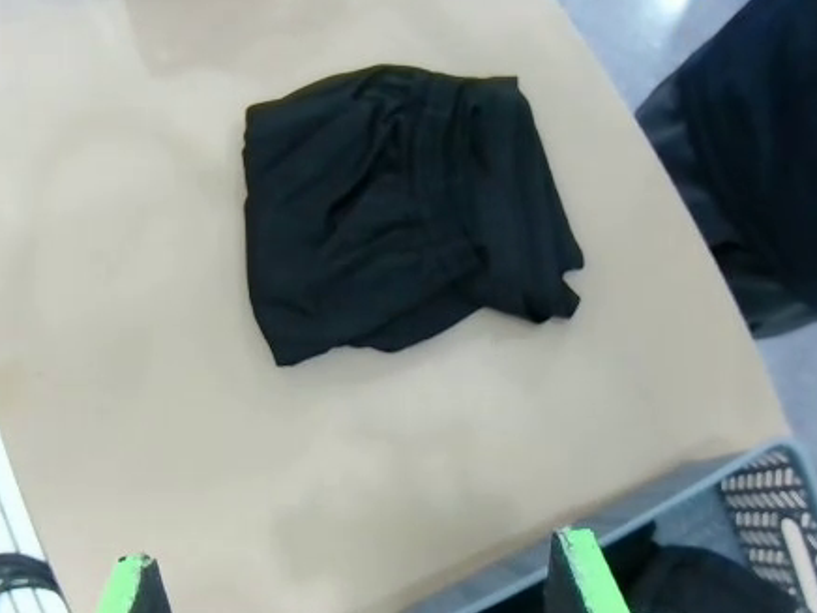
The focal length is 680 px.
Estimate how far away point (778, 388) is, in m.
1.435
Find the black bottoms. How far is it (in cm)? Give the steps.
Pixel: (398, 212)
Opposite edges: (247, 236), (552, 176)
Span in pixels = √((552 − 247)² + (236 − 176)²) = 311 px
Actual span ≈ 24.2 cm
Distance = focal length × actual span ÷ span in pixels = 680 × 24.2 ÷ 311 = 52.9 cm
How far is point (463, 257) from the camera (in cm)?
48.3
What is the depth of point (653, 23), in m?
1.533
